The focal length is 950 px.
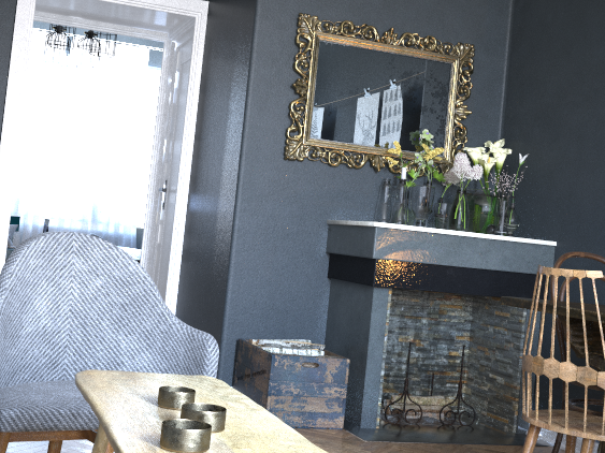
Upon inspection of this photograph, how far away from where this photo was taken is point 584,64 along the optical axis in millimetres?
4694

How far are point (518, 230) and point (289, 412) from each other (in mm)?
1652

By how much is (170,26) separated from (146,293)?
417 cm

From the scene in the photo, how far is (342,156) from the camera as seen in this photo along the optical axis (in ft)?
16.4

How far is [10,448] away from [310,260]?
197 cm

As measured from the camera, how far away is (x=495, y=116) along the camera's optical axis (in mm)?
5351

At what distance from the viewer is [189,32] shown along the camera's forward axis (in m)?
6.36

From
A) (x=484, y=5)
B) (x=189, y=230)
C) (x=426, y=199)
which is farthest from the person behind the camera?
(x=189, y=230)

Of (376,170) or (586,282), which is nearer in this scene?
(586,282)

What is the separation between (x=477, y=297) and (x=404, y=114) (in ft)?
3.54

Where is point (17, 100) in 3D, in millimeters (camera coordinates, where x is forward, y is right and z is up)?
(5524, -1664, 738)

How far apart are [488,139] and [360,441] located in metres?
1.98

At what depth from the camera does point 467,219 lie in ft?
16.2

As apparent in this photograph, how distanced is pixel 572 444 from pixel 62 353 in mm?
1668

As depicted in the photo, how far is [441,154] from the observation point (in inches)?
205

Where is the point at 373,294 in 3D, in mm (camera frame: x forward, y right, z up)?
(4511, 334, -320)

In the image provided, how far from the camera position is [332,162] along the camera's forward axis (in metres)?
4.99

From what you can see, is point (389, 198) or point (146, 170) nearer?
point (389, 198)

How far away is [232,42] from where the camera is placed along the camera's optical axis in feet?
17.2

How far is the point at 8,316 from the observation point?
2.45 meters

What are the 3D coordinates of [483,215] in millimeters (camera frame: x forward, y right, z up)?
(4989, 943, 60)

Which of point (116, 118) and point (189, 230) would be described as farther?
point (116, 118)

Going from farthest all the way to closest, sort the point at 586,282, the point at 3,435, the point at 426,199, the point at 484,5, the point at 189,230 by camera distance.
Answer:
1. the point at 189,230
2. the point at 484,5
3. the point at 426,199
4. the point at 586,282
5. the point at 3,435
